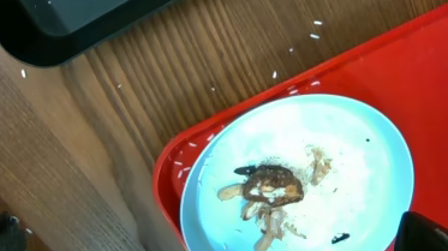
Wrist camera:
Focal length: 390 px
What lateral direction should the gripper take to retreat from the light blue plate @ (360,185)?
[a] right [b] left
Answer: [b] left
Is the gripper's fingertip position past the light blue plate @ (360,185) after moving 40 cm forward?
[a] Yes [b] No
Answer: [a] Yes
